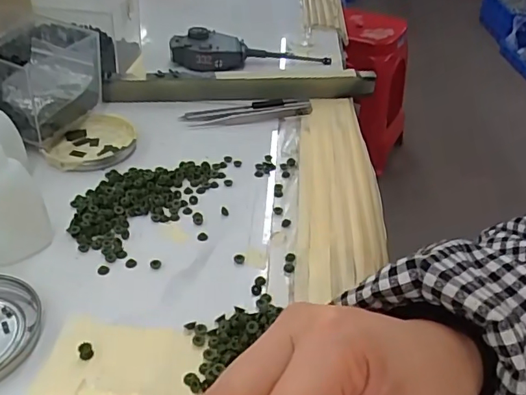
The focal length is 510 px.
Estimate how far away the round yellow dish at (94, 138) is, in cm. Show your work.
Opposite edges: (55, 167), (130, 122)
Physical span ≈ 7.7 cm
Span in the image = √((130 - 55)² + (167 - 122)²) = 87 px
Depth = focal length · physical span / span in the image = 510 · 7.7 / 87 = 45.1 cm
